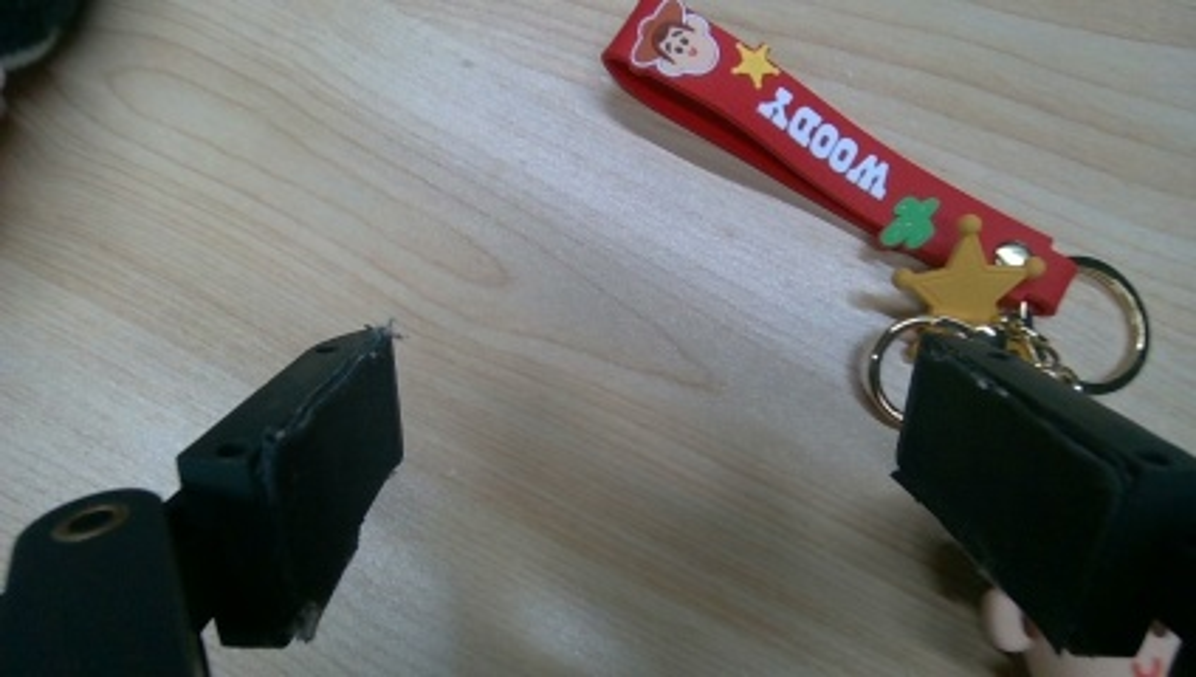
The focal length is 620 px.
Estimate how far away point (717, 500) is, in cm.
12.3
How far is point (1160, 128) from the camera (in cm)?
14.1
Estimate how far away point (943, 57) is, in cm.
14.4
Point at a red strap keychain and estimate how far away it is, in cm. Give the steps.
Position in the image: (709, 77)
Edges: (615, 40), (1135, 374)
Apparent span = sqrt((1135 - 615)^2 + (374 - 40)^2) = 618 px
Real span ≈ 12.9 cm
Distance = focal length * real span / apparent span = 620 * 12.9 / 618 = 12.9 cm
